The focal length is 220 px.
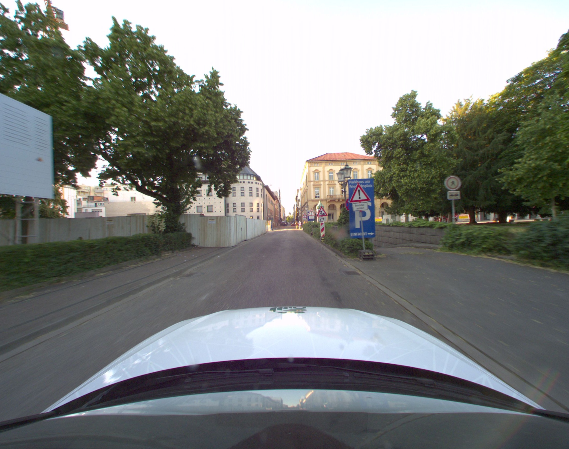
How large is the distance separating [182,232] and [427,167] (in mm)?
20840

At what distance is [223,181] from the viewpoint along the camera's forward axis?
1727cm

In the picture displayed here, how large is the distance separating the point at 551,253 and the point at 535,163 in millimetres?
12896

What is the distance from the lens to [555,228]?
5600 mm

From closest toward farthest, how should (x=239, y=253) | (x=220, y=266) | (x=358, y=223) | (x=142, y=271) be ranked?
(x=142, y=271), (x=220, y=266), (x=358, y=223), (x=239, y=253)

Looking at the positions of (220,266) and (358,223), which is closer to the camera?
(220,266)

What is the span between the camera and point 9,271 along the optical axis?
499cm

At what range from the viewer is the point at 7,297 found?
482 cm

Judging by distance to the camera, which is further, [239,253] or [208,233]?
[208,233]

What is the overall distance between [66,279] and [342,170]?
10661mm

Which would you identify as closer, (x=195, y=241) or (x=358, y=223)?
(x=358, y=223)

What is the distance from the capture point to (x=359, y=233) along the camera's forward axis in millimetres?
9794

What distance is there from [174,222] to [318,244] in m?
9.24

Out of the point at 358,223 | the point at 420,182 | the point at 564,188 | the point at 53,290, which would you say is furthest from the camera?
the point at 420,182

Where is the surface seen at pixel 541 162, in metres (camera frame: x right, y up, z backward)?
(16.10, 3.85, -13.93)

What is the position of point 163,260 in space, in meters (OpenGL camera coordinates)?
(-4.98, -1.47, -9.21)

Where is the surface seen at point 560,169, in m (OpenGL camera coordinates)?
(17.51, 3.48, -14.12)

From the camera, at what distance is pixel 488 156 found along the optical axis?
25.1 m

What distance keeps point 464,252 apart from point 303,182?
6772cm

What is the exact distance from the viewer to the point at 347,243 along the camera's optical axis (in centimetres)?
950

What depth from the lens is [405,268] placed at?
6.60 meters

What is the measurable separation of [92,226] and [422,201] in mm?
25226

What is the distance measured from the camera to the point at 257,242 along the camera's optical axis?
61.0 ft
